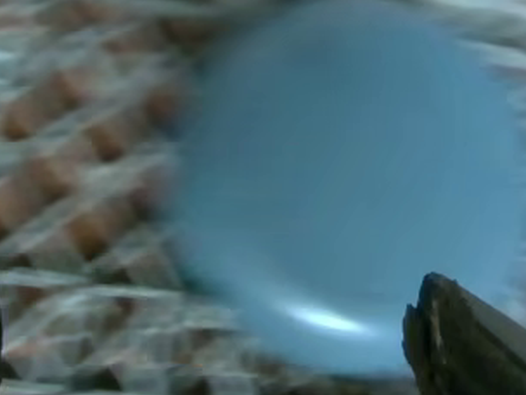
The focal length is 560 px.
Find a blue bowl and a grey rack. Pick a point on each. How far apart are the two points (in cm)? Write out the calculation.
Blue bowl: at (352, 172), depth ≈ 25.7 cm
Grey rack: at (47, 156), depth ≈ 31.9 cm
Difference across the image ≈ 15.6 cm
Depth difference = 31.9 − 25.7 = 6.2 cm
Straight-line distance = √(difference across the image² + depth difference²) = √(15.6² + 6.2²) = 16.8 cm
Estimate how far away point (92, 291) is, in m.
0.304
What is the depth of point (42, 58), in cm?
32.7
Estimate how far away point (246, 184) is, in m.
0.259
